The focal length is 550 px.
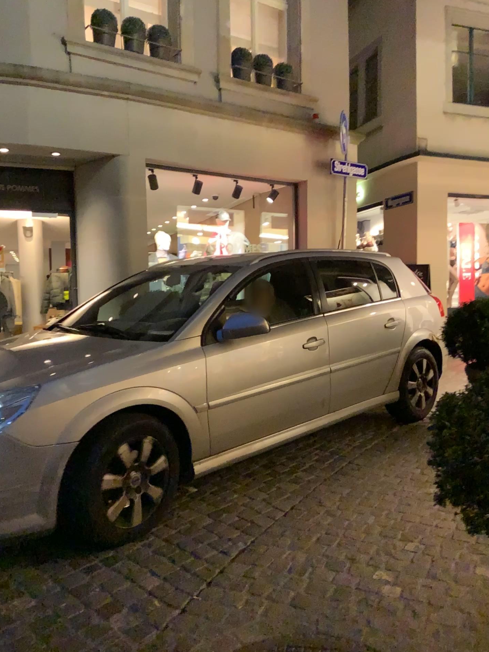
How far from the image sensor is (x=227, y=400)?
3063 mm

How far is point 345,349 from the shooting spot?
12.5 ft

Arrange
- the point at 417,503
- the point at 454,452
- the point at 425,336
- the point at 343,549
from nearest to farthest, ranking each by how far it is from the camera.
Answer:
1. the point at 454,452
2. the point at 343,549
3. the point at 417,503
4. the point at 425,336

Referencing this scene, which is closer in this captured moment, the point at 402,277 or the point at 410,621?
the point at 410,621

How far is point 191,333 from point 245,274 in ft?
1.95

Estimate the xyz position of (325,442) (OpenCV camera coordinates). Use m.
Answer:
(0.60, 0.86, 4.05)

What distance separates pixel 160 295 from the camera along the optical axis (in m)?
3.51

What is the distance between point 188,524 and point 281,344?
3.83ft

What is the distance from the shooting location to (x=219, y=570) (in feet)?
7.72

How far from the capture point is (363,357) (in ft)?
12.9

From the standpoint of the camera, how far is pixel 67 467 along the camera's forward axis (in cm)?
244

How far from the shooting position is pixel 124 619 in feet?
6.70

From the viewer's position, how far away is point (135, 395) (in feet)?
8.64

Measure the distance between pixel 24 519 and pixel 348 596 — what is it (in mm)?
1386

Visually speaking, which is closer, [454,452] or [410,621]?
[454,452]

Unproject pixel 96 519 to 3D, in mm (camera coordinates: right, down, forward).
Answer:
(-678, 884, 2510)

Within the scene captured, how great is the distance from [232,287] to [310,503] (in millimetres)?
1298

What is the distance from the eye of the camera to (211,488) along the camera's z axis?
3.24 meters

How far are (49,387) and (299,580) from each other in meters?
1.36

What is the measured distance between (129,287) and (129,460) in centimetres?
162

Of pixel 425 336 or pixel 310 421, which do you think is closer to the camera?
pixel 310 421

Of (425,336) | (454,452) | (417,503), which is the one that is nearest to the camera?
(454,452)

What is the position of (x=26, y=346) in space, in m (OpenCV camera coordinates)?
(-1.17, 0.11, 2.94)
